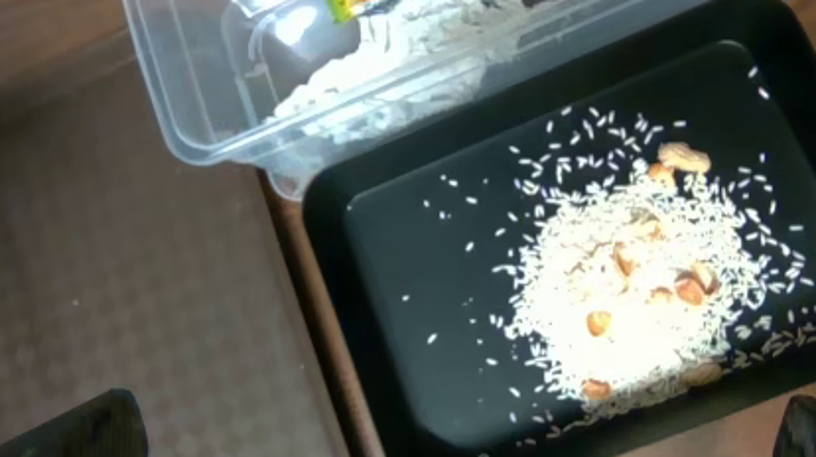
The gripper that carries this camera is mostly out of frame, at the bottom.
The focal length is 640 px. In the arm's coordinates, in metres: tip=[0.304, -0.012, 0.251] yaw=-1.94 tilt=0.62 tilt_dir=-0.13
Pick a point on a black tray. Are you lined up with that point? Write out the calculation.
Black tray: pixel (722, 71)
Going straight down, the gripper lands at: (534, 362)
Offset right in the image: about 0.107 m
Offset up in the image: about 0.159 m
Image right, in the arm's axes = (cos(yaw), sin(yaw)) = (cos(-1.94), sin(-1.94)) = (-0.361, -0.933)
Image up, in the arm's axes = (-sin(yaw), cos(yaw)) = (0.933, -0.361)
Move = offset right * image right + offset up * image up = 0.107 * (-0.361, -0.933) + 0.159 * (0.933, -0.361) = (0.110, -0.157) m
New position = tip + move = (0.304, -0.012) + (0.110, -0.157) = (0.414, -0.169) m
Distance to move = sqrt(0.110^2 + (-0.157)^2) = 0.192 m
Lined up (within 0.02 m)? 0.192 >= 0.02, so no
